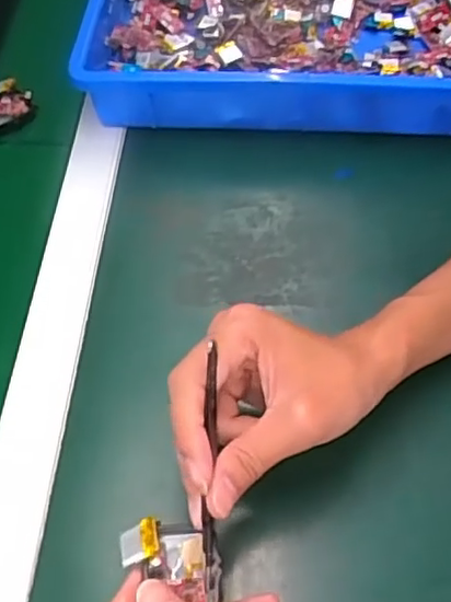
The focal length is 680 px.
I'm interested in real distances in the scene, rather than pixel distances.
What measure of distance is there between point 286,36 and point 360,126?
0.112 metres

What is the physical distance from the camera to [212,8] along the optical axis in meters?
0.638

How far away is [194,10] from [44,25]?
0.240m

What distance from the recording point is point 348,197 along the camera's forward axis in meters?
0.528

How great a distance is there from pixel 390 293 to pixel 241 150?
0.177 meters

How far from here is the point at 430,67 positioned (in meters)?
0.563

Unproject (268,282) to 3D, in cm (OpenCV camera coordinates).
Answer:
(3.1, -1.3, 48.2)

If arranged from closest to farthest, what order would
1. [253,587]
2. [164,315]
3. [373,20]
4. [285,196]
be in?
[253,587] → [164,315] → [285,196] → [373,20]

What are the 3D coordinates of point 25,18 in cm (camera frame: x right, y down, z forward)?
(-22.9, -32.4, 77.0)

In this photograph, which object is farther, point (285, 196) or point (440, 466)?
point (285, 196)

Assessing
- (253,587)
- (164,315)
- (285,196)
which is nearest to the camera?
(253,587)

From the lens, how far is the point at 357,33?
0.621 meters

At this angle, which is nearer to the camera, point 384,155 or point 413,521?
point 413,521

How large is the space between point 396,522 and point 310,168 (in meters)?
0.280

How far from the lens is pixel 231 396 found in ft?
1.198

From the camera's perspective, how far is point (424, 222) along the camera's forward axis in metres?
0.526

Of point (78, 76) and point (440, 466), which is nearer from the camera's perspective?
point (440, 466)

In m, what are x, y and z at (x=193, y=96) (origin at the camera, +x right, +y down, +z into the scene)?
(-0.025, -0.159, 0.525)

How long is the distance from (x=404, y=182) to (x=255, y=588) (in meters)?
0.326

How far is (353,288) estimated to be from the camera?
0.488 m

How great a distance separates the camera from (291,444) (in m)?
0.335

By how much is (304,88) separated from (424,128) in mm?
112

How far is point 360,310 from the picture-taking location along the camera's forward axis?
0.478 meters
